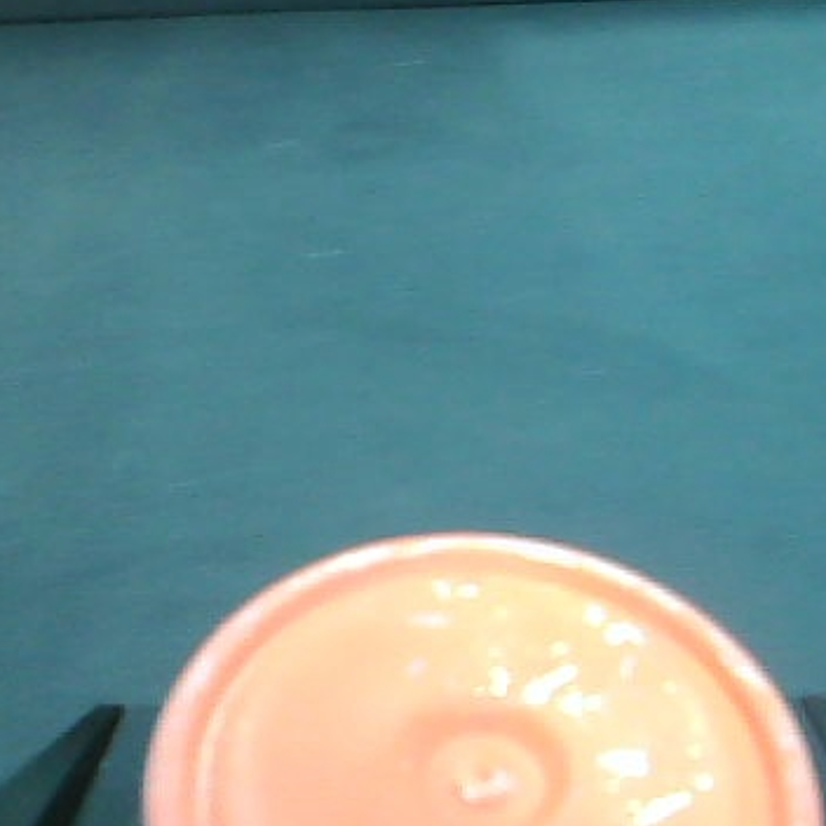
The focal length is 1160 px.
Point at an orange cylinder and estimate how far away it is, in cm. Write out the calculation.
Pixel: (482, 803)
Opposite edges: (146, 797), (817, 797)
Apparent size = 817 - 146 = 671 px
Actual size ≈ 4.8 cm
Distance from the camera = focal length × actual size / apparent size = 1160 × 4.8 / 671 = 8.3 cm
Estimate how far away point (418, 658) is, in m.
0.09
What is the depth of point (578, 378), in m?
0.58
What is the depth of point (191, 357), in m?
0.58
